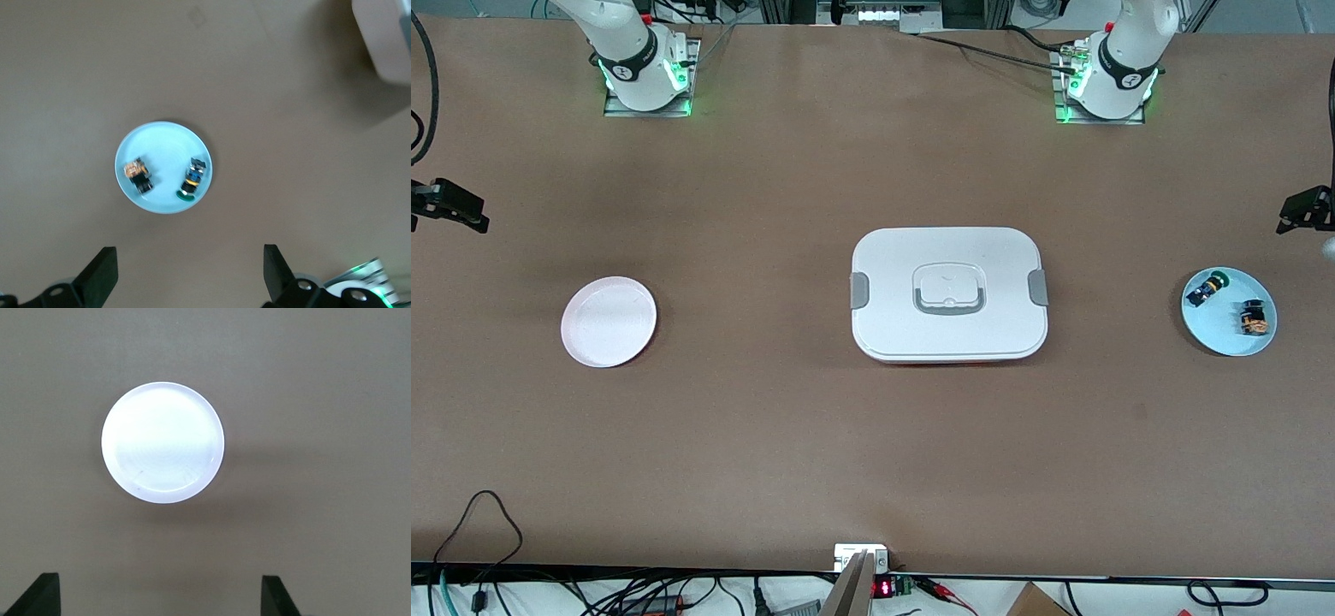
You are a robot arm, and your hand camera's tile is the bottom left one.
the white plate at (x=164, y=441) up/down from approach axis (gripper frame) - 4.2 cm up.
forward reach from the jaw tips to the white plate at (x=164, y=441) - 36.7 cm.
